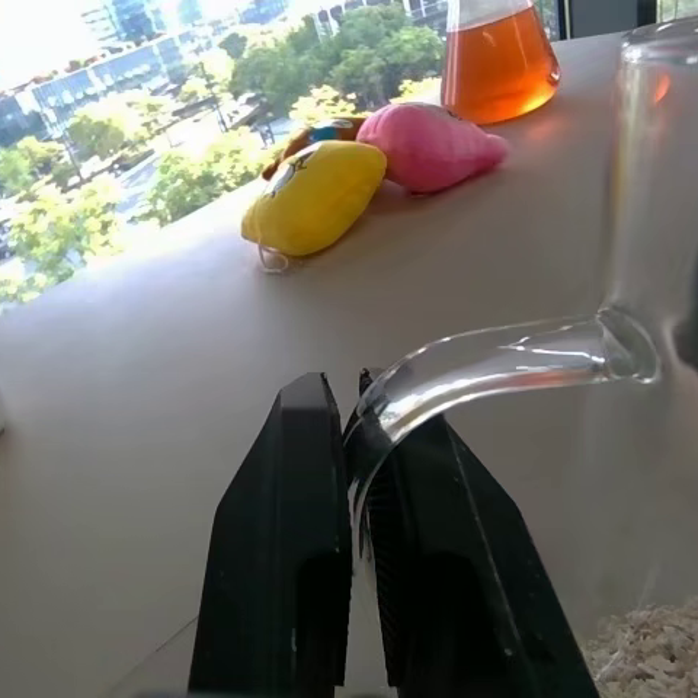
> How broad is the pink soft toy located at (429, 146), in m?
0.055 meters
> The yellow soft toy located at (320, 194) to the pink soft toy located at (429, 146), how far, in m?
0.079 meters
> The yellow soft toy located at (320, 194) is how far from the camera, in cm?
35.8 centimeters
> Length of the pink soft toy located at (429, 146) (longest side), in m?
0.080 meters
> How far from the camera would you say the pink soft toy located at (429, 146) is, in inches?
14.6 inches
